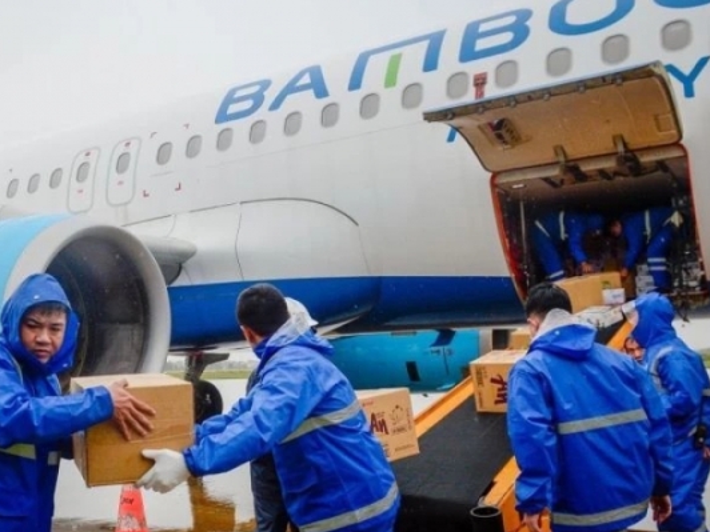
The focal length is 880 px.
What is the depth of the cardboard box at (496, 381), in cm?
446.5
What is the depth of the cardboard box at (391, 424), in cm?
386.3
